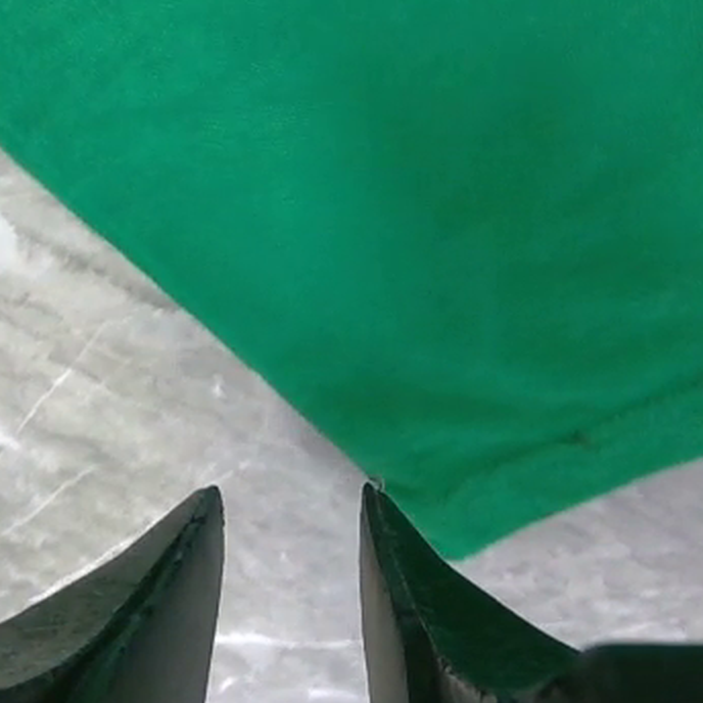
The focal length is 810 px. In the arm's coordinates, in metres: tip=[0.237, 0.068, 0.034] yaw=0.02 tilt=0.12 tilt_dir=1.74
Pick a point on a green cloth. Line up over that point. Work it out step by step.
Green cloth: pixel (560, 207)
Spot straight below the gripper: (294, 409)
Gap right in the picture: about 0.045 m
Gap up in the picture: about 0.049 m
Picture right, in the arm's axes = (cos(yaw), sin(yaw)) = (cos(0.02), sin(0.02)) = (1.000, 0.020)
Picture up, in the arm's axes = (-sin(yaw), cos(yaw)) = (-0.020, 1.000)
Move = gap right * picture right + gap up * picture up = 0.045 * (1.000, 0.020) + 0.049 * (-0.020, 1.000) = (0.044, 0.050) m
Goal = tip + move = (0.237, 0.068) + (0.044, 0.050) = (0.281, 0.118) m
Length of the move = sqrt(0.044^2 + 0.050^2) = 0.067 m
Lined up before the move (within 0.02 m)? 0.067 >= 0.02, so no
